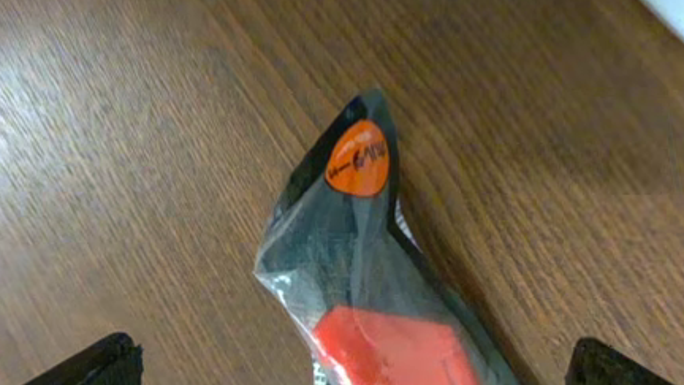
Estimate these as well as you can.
- From the camera, how far is the surface at <471, 129>? Say it as you would aloud.
- sixteen centimetres
- Determine whether the surface at <100, 346> is positioned farther from the camera than the surface at <623, 276>.
- no
- Using depth, how far is the surface at <623, 276> from the surface at <496, 26>? Say it as you would aloud.
- nine centimetres
- What's the camera depth reading for the surface at <200, 195>? Say it as you would aloud.
- seventeen centimetres
- Between the surface at <200, 195> and the surface at <250, 333>, how far is it? Say it as you would aloud.
- five centimetres
- Find the depth of the surface at <458, 221>. Say it as you would aloud.
- sixteen centimetres
